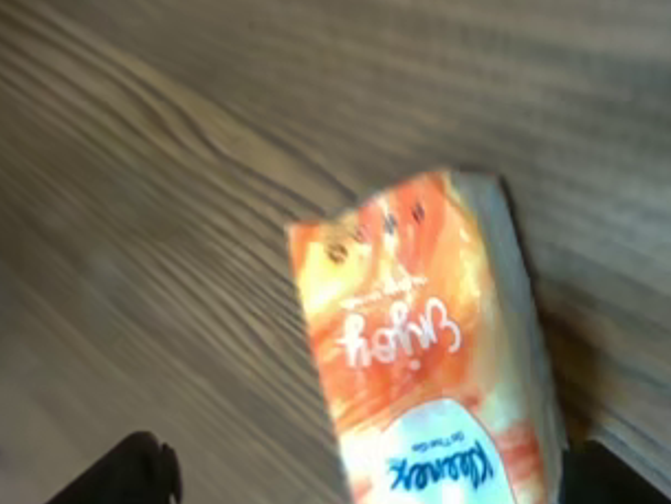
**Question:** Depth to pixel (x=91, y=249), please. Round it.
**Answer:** 26 centimeters

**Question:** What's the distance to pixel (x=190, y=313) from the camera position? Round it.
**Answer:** 23 centimeters

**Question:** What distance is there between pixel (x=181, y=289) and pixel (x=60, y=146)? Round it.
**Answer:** 8 centimeters

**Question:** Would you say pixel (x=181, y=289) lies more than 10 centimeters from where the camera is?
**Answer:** yep

